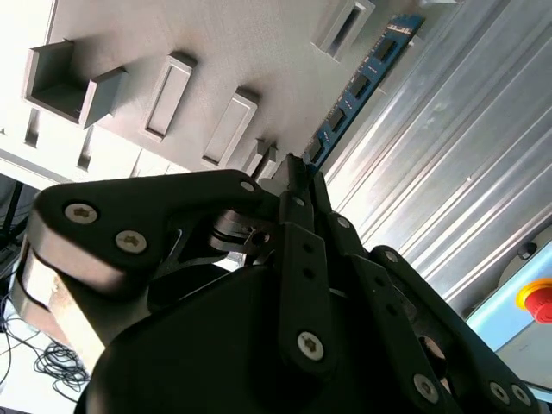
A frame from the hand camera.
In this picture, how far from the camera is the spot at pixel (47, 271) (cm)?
7.3 centimetres.
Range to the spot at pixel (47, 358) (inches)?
61.0 inches.
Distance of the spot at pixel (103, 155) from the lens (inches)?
10.5 inches.
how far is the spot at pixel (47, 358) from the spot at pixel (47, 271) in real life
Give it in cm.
190.8 centimetres.
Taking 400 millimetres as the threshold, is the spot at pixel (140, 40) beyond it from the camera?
No.
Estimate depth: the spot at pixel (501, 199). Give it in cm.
28.6 centimetres.
